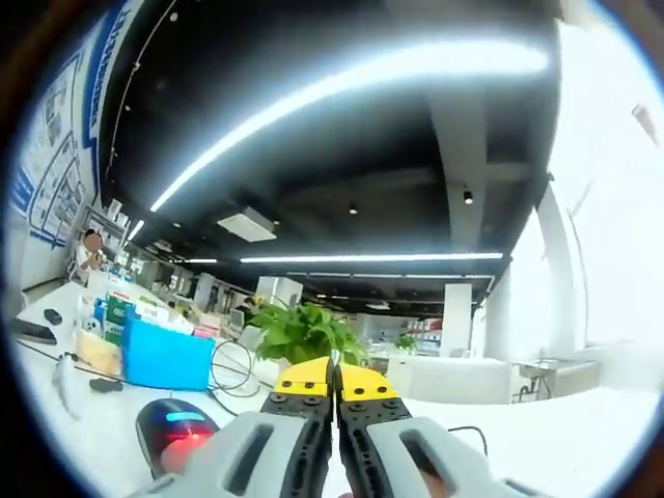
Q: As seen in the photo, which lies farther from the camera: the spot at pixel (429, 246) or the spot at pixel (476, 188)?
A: spot at pixel (429, 246)
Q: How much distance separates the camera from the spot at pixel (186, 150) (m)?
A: 2.32
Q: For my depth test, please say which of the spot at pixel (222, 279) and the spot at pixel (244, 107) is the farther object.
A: spot at pixel (222, 279)
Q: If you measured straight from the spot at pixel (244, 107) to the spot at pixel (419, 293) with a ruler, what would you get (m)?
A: 5.04
